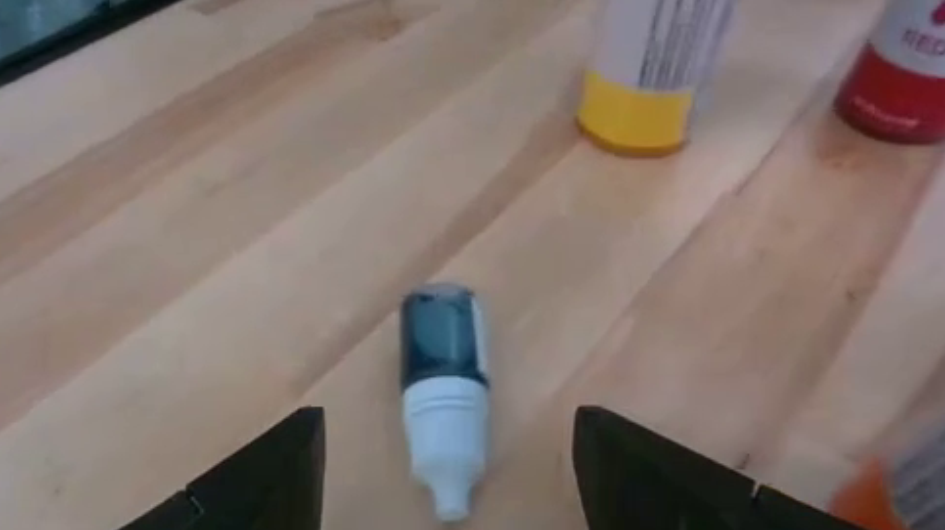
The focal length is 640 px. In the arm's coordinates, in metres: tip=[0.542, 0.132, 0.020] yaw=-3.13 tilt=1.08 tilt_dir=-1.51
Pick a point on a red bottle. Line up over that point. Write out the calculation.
Red bottle: at (940, 63)
Going straight down, the gripper lands at: (463, 478)
Error right in the picture ~ 0.134 m
Error up in the picture ~ 0.108 m
Picture right, in the arm's axes = (cos(yaw), sin(yaw)) = (cos(-3.13), sin(-3.13)) = (-1.000, -0.012)
Picture up, in the arm's axes = (-sin(yaw), cos(yaw)) = (0.012, -1.000)
Move = error right * picture right + error up * picture up = 0.134 * (-1.000, -0.012) + 0.108 * (0.012, -1.000) = (-0.133, -0.110) m
Target = tip + move = (0.542, 0.132) + (-0.133, -0.110) = (0.409, 0.022) m
Distance to move = sqrt((-0.133)**2 + (-0.110)**2) = 0.173 m
Already lined up (within 0.02 m)? 0.173 >= 0.02, so no
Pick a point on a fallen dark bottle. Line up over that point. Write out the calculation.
Fallen dark bottle: at (443, 394)
Going straight down, the gripper lands at: (463, 478)
Error right in the picture ~ -0.004 m
Error up in the picture ~ 0.014 m
Picture right, in the arm's axes = (cos(yaw), sin(yaw)) = (cos(-3.13), sin(-3.13)) = (-1.000, -0.012)
Picture up, in the arm's axes = (-sin(yaw), cos(yaw)) = (0.012, -1.000)
Move = error right * picture right + error up * picture up = -0.004 * (-1.000, -0.012) + 0.014 * (0.012, -1.000) = (0.004, -0.014) m
Target = tip + move = (0.542, 0.132) + (0.004, -0.014) = (0.546, 0.118) m
Distance to move = sqrt(0.004**2 + (-0.014)**2) = 0.015 m
Already lined up (within 0.02 m)? 0.015 < 0.02, so yes
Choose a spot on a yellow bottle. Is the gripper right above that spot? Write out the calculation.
Yellow bottle: at (650, 63)
Going straight down, the gripper lands at: (463, 478)
Error right in the picture ~ 0.056 m
Error up in the picture ~ 0.107 m
Picture right, in the arm's axes = (cos(yaw), sin(yaw)) = (cos(-3.13), sin(-3.13)) = (-1.000, -0.012)
Picture up, in the arm's axes = (-sin(yaw), cos(yaw)) = (0.012, -1.000)
Move = error right * picture right + error up * picture up = 0.056 * (-1.000, -0.012) + 0.107 * (0.012, -1.000) = (-0.055, -0.108) m
Target = tip + move = (0.542, 0.132) + (-0.055, -0.108) = (0.487, 0.024) m
Distance to move = sqrt((-0.055)**2 + (-0.108)**2) = 0.121 m
Lined up (within 0.02 m)? 0.121 >= 0.02, so no
